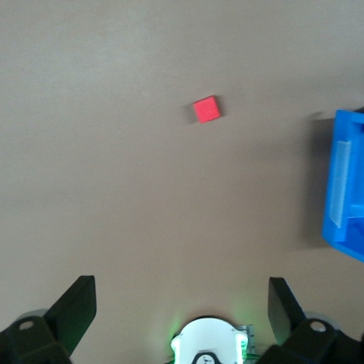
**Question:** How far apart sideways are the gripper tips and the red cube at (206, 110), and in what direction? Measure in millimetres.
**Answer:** 19 mm to the right.

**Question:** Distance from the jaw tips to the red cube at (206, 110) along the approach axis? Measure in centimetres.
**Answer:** 34.2 cm.

